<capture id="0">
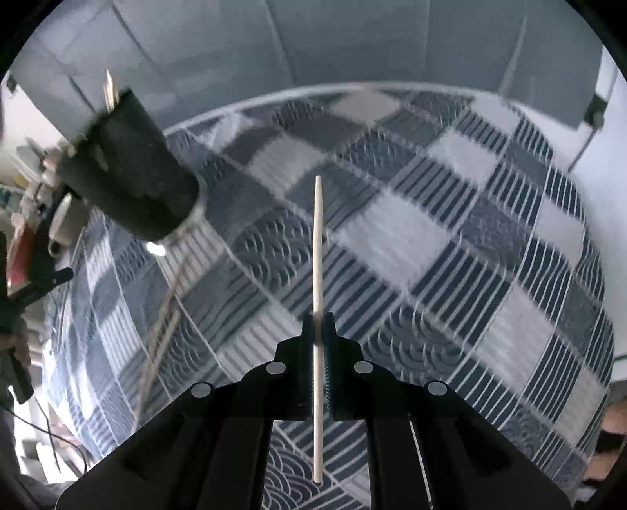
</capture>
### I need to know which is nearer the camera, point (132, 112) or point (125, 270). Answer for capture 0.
point (132, 112)

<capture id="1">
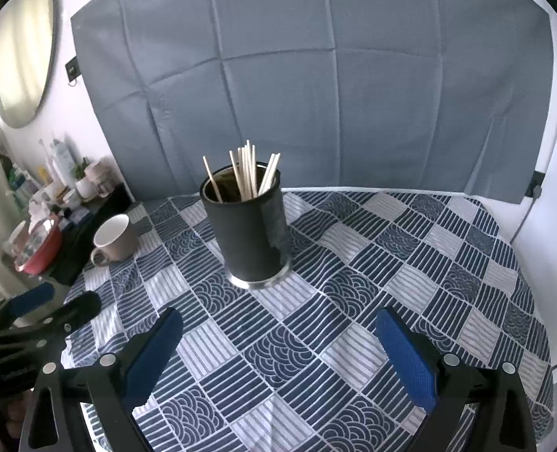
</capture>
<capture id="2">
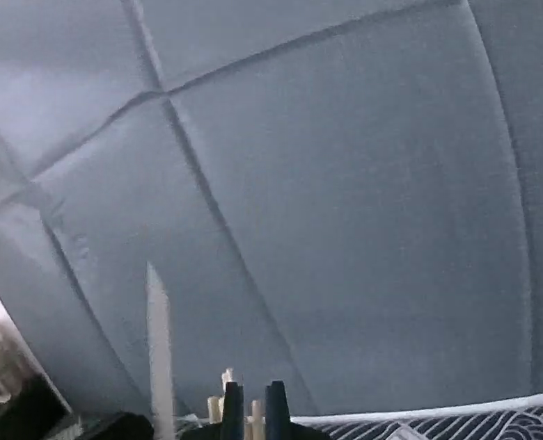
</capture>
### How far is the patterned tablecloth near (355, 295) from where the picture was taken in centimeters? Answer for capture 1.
34.2 centimeters

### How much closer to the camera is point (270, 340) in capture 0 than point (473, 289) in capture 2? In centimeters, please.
8.8 centimeters

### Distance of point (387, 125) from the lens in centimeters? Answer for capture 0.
25.4 centimeters

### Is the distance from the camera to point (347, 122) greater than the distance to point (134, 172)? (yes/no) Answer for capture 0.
yes

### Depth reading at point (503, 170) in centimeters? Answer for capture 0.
20.3 centimeters

